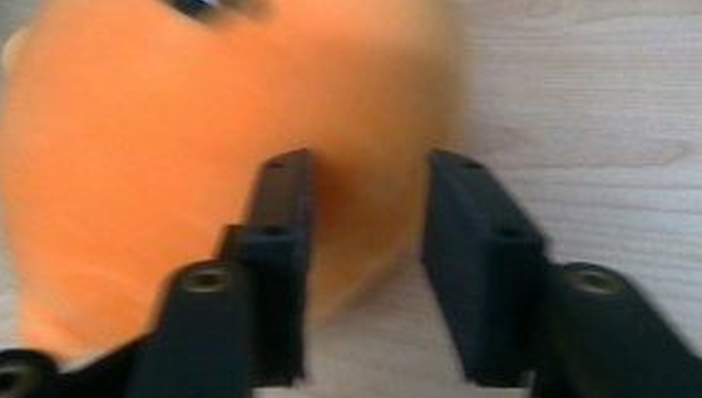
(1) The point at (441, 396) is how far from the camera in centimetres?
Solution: ~15.9 cm
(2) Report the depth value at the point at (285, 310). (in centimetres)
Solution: ~7.7 cm
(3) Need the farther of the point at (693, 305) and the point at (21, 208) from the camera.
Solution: the point at (693, 305)
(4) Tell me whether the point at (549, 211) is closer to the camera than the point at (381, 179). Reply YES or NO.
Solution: NO
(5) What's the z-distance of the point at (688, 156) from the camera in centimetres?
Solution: ~16.8 cm
